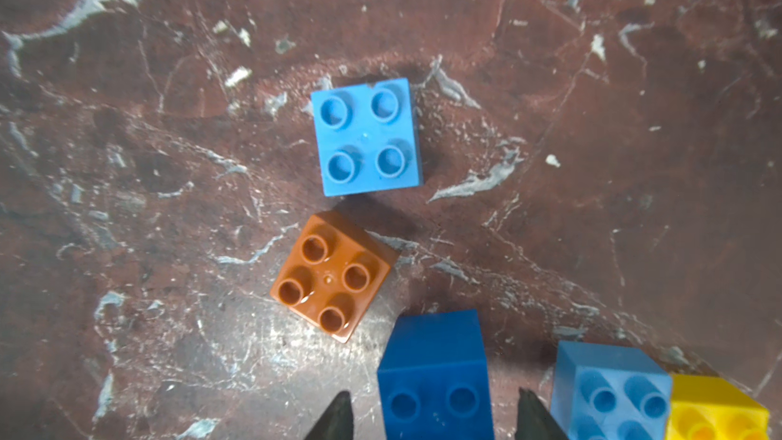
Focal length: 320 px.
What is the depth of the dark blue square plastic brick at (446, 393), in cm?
9.1
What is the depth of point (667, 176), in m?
0.119
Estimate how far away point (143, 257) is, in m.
0.133
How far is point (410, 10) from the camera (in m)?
0.117
